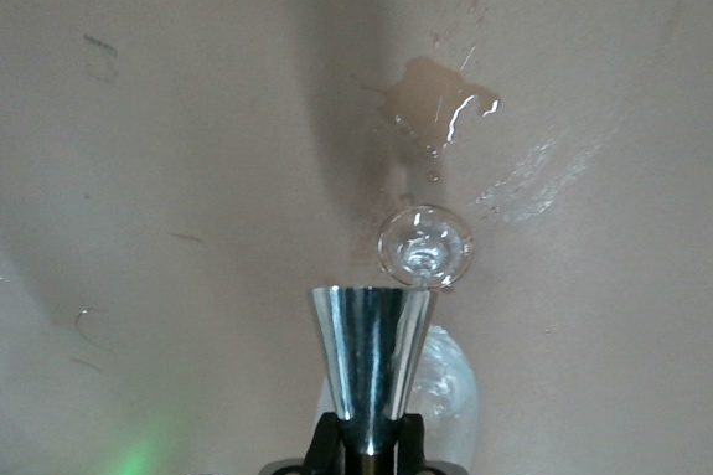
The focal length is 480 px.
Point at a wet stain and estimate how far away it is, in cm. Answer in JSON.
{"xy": [425, 103], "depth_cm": 28.8}
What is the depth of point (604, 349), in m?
0.383
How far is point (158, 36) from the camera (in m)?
0.285
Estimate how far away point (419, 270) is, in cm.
36.1
